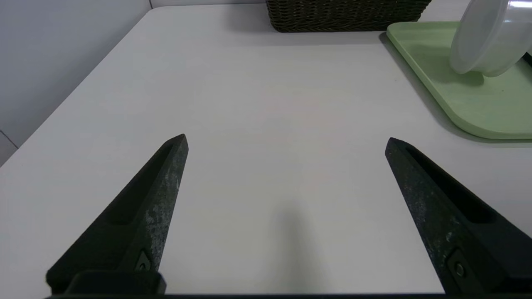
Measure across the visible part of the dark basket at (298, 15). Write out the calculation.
Actual span ≈ 23.4 cm
Edges: (269, 16), (420, 16)
Span in the image = 420 - 269 = 151 px
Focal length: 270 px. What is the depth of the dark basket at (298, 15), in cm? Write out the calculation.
Depth = focal length · actual span / span in the image = 270 · 23.4 / 151 = 41.8 cm
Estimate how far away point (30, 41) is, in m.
0.305
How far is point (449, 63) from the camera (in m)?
0.344
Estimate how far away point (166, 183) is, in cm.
9.5
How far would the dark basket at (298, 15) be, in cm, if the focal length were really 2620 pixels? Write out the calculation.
Depth = focal length · actual span / span in the image = 2620 · 23.4 / 151 = 406.0 cm
